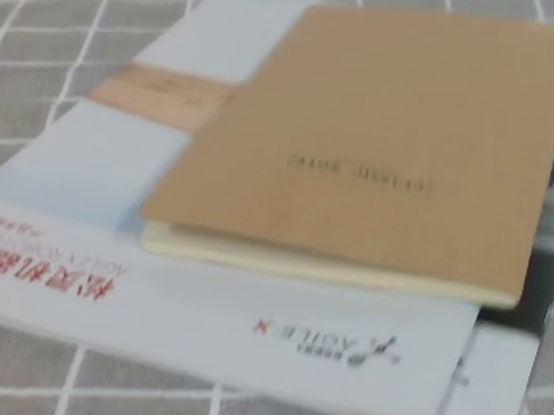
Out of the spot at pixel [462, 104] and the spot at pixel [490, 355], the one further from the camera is the spot at pixel [462, 104].
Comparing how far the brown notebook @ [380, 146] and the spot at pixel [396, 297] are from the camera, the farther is the brown notebook @ [380, 146].
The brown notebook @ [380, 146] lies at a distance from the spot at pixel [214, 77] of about 11cm.
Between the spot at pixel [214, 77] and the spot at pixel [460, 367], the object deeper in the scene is the spot at pixel [214, 77].
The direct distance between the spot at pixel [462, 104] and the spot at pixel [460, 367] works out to 15cm.
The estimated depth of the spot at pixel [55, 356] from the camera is 33cm.
